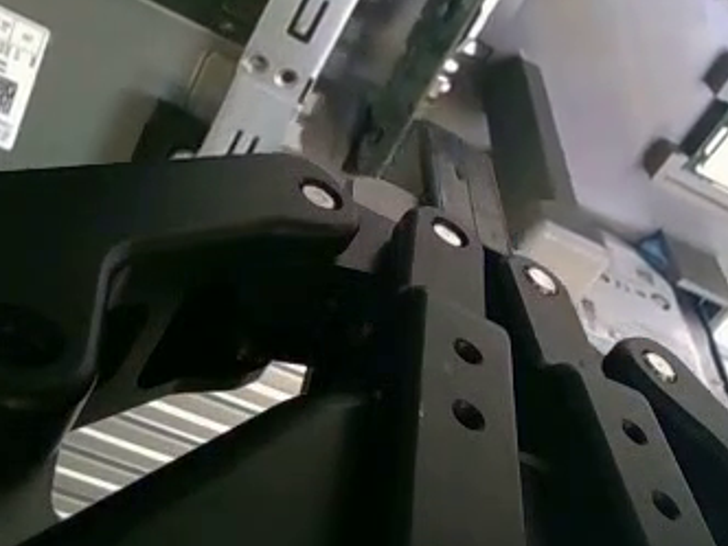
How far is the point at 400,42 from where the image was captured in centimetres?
35.6

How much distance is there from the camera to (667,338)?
0.351m

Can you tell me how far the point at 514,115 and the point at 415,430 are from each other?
0.271m

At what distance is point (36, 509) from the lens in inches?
2.86

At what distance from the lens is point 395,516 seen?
0.068 meters

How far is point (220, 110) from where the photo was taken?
0.655ft

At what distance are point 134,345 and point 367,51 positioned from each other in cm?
28.7

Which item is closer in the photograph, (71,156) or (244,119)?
(244,119)

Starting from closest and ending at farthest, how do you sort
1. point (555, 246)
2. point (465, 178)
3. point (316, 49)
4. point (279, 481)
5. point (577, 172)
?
point (279, 481)
point (465, 178)
point (316, 49)
point (555, 246)
point (577, 172)

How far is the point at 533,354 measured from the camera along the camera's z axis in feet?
0.348

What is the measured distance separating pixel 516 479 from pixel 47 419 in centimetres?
4.0

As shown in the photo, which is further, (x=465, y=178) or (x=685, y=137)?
(x=685, y=137)

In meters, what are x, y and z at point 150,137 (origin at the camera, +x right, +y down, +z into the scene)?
(-0.051, -0.033, 0.210)

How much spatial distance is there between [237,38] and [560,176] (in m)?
0.120

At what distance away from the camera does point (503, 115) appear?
1.127 ft

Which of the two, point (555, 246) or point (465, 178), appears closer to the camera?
point (465, 178)

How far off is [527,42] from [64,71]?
0.204 m

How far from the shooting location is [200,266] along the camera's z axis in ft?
0.317

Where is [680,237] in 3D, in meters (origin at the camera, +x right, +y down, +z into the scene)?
(0.150, -0.017, 0.403)

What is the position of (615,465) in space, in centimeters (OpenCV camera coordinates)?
(2.4, 1.9, 8.5)

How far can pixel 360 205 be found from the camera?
0.414ft

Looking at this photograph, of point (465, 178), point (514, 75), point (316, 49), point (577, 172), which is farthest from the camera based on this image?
point (577, 172)

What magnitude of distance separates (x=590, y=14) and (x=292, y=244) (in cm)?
27.7
